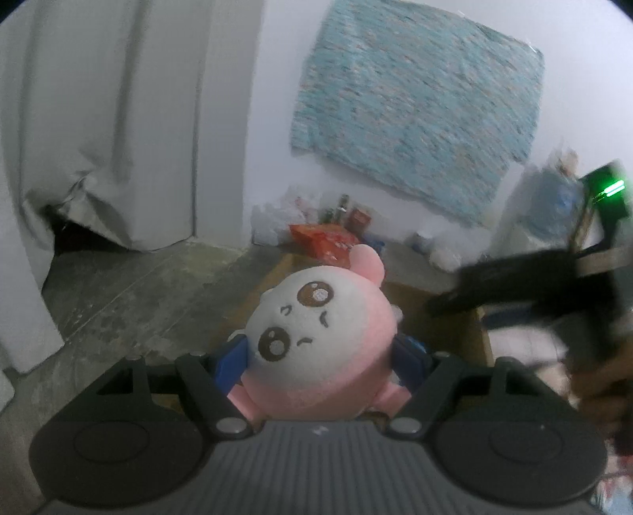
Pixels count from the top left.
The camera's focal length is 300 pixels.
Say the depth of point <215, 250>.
136.4 centimetres or so.
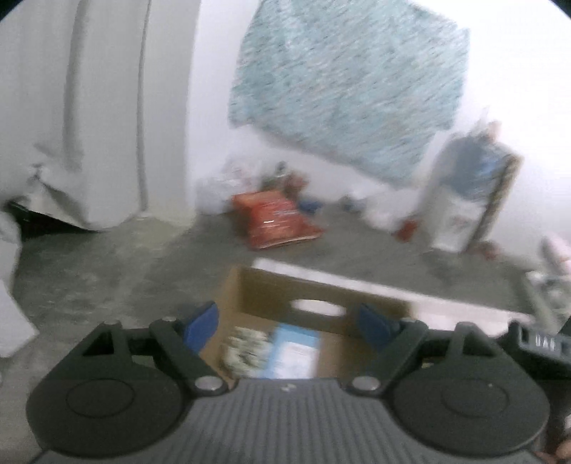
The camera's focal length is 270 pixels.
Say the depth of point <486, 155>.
116.5 centimetres or so.
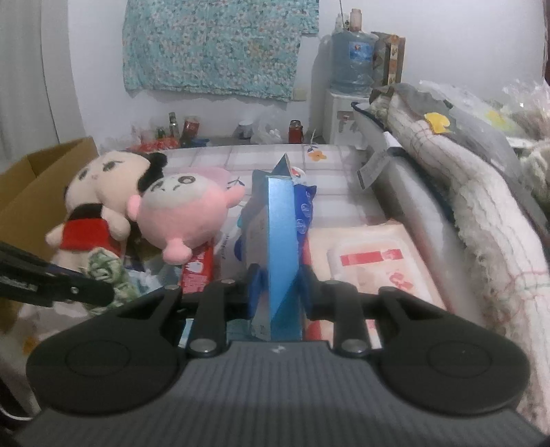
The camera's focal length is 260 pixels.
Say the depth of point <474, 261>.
16.1 centimetres or so.
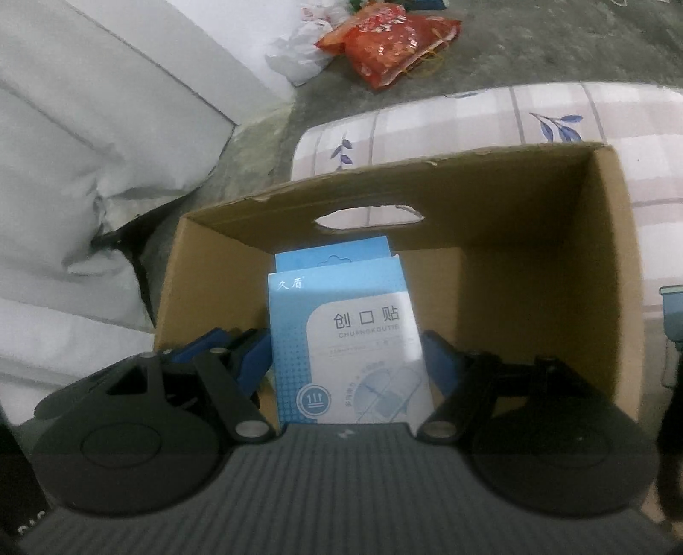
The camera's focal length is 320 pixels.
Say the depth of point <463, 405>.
6.4 centimetres or so.
